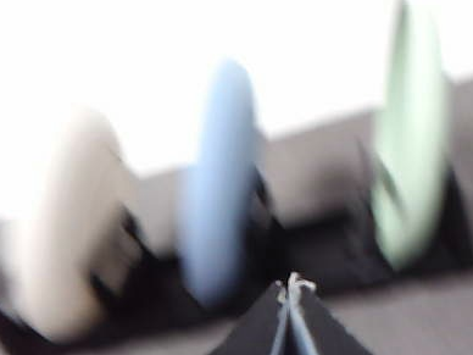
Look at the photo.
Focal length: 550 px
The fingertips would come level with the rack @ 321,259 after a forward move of 313 mm.
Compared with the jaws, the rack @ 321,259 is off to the right.
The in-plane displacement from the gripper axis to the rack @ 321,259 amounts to 24 mm to the right and 161 mm down.
